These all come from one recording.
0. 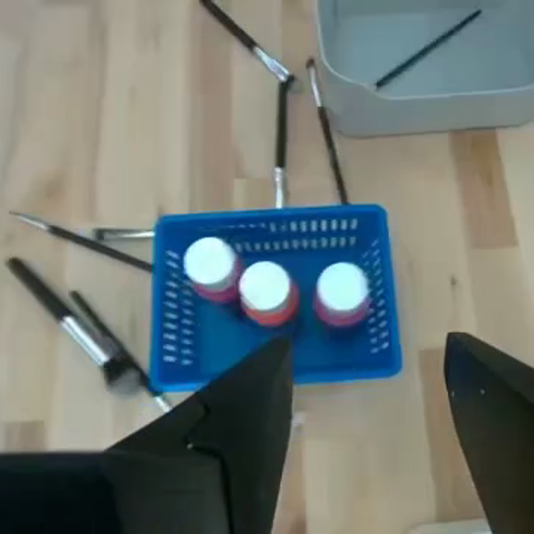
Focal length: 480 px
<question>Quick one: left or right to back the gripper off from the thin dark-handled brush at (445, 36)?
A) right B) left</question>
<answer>B</answer>
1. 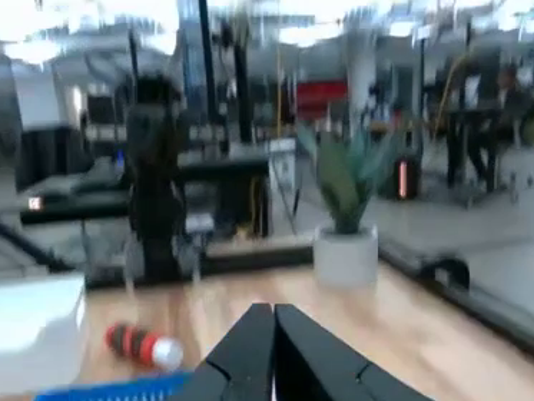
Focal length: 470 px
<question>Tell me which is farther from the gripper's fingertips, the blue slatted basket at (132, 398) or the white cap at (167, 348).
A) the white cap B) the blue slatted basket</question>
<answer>A</answer>
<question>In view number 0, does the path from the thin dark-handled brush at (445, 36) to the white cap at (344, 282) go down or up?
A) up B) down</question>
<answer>B</answer>
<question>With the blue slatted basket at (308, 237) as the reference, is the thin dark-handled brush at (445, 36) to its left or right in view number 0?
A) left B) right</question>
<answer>B</answer>
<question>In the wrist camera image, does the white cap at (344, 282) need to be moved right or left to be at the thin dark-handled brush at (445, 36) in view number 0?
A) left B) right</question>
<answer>B</answer>
